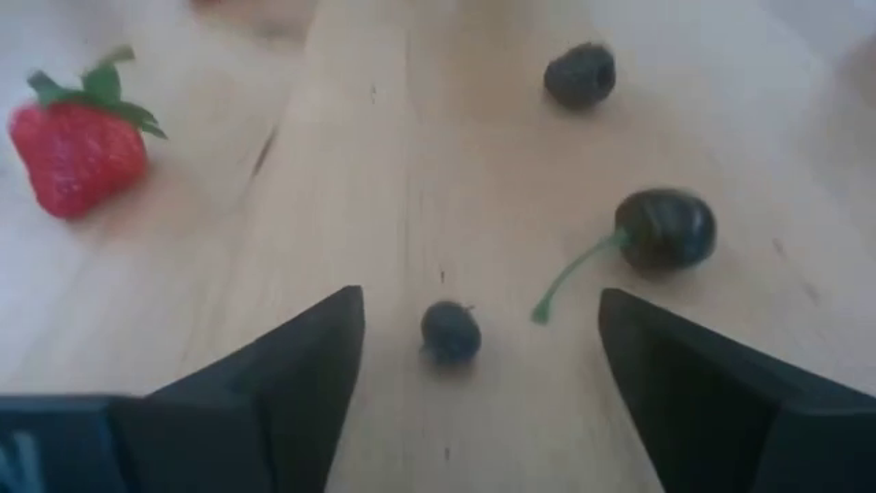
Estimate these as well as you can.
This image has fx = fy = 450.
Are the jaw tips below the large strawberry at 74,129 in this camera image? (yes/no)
Yes.
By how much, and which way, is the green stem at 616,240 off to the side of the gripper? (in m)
0.042 m right.
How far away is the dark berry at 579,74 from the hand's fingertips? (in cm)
11.0 cm.
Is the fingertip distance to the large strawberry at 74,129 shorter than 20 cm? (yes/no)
Yes.
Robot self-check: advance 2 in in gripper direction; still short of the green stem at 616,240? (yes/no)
No.
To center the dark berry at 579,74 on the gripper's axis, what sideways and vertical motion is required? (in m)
0.044 m right / 0.057 m up.
